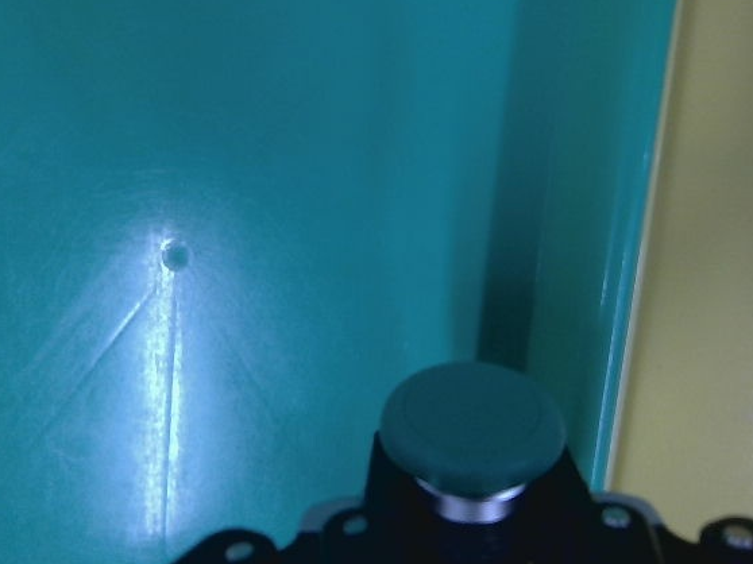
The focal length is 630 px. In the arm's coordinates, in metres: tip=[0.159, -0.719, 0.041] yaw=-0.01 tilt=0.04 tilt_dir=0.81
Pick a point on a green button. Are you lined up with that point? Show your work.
Green button: at (472, 429)
Spot straight below the gripper: (465, 467)
Offset right in the picture ≈ 0.000 m
Offset up in the picture ≈ 0.020 m
Picture right, in the arm's axes = (cos(yaw), sin(yaw)) = (cos(-0.01), sin(-0.01)) = (1.000, -0.010)
Picture up, in the arm's axes = (-sin(yaw), cos(yaw)) = (0.010, 1.000)
Move = offset right * picture right + offset up * picture up = 0.000 * (1.000, -0.010) + 0.020 * (0.010, 1.000) = (0.000, 0.020) m
New position = tip + move = (0.159, -0.719) + (0.000, 0.020) = (0.159, -0.699) m
Length of the move = sqrt(0.000^2 + 0.020^2) = 0.02000 m
Lined up (within 0.02 m)? 0.02000 >= 0.02, so no
